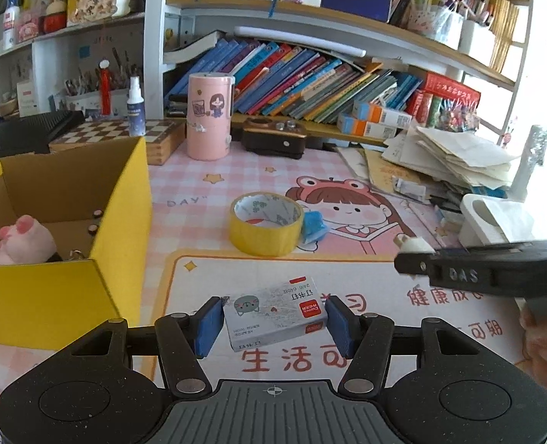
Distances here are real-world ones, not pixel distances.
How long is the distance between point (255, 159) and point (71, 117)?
493mm

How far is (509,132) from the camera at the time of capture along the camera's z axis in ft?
1.908

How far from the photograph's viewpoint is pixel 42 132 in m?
0.501

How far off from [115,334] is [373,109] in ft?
2.259

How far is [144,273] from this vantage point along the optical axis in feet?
0.959

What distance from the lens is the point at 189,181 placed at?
18.08 inches

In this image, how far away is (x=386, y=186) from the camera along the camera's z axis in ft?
1.724

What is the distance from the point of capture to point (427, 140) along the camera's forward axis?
557 millimetres

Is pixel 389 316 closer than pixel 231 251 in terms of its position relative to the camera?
Yes

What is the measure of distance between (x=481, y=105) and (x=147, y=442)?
3.372 feet

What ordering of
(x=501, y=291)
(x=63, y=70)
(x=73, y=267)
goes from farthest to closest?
(x=63, y=70) > (x=73, y=267) > (x=501, y=291)

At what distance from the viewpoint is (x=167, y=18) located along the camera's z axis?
22.35 inches

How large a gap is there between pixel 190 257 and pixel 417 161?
520mm

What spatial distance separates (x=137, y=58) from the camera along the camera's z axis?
2.268 feet

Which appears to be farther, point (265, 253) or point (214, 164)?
point (214, 164)

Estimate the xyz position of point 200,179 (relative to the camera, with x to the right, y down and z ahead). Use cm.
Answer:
(-12.4, -7.3, 47.0)

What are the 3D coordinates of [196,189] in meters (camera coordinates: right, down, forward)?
(-0.123, -0.053, 0.445)

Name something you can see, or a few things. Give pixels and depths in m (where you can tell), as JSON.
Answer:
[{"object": "pink plush toy", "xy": [25, 241]}, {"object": "pink tumbler", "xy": [210, 116], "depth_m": 0.478}, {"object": "chessboard box", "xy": [121, 134]}]
